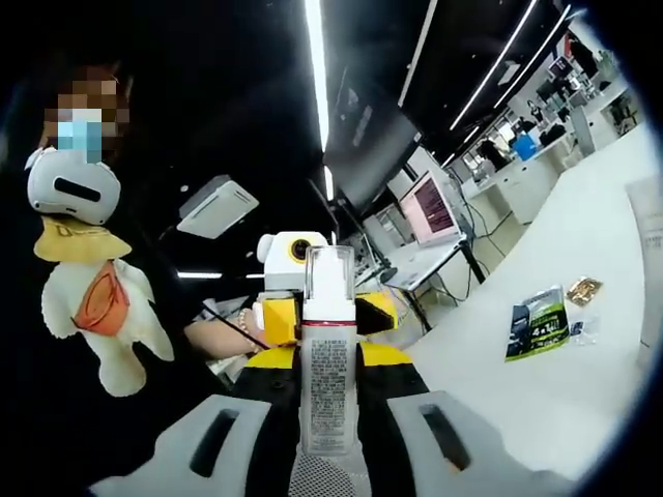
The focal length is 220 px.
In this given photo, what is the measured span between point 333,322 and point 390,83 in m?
3.497

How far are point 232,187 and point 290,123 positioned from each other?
1059 mm

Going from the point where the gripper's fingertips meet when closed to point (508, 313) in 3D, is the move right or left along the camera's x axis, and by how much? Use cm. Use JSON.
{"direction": "right", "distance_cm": 35.1}

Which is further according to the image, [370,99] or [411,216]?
[411,216]

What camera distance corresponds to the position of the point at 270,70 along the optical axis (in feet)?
4.989

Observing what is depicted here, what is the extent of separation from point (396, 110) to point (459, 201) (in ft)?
11.452

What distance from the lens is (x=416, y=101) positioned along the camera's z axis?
3.103 meters

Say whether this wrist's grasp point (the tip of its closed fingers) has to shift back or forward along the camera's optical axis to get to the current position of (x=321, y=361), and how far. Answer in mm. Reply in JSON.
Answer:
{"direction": "back", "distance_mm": 30}

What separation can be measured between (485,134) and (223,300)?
308.28 inches

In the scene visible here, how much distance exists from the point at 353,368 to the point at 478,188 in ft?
12.360

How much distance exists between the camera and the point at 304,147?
2.893 metres

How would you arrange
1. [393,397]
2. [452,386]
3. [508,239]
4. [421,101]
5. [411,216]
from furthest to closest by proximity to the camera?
1. [421,101]
2. [508,239]
3. [411,216]
4. [452,386]
5. [393,397]

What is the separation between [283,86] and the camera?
1.777 metres

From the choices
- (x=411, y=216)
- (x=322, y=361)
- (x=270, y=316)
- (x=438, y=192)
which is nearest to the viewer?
(x=322, y=361)

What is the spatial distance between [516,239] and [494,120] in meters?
3.587

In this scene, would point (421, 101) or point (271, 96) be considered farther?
point (421, 101)

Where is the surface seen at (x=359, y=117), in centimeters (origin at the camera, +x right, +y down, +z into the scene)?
(10.7, -44.8, 64.2)

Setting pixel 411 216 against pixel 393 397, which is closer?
pixel 393 397

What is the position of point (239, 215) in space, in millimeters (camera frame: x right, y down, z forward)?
(-1329, -508, 3084)

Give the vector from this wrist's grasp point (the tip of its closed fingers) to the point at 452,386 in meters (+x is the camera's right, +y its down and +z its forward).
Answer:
(0.195, 0.174, 0.143)

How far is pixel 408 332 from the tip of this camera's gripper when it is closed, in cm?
187.5

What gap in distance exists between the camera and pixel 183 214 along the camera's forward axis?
2.335 metres

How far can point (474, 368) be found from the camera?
0.884 feet

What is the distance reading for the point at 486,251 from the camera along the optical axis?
99.91 inches

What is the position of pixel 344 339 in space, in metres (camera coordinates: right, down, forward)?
(0.008, 0.044, 0.102)

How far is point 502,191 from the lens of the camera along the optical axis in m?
2.136

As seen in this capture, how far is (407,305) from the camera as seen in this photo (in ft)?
5.962
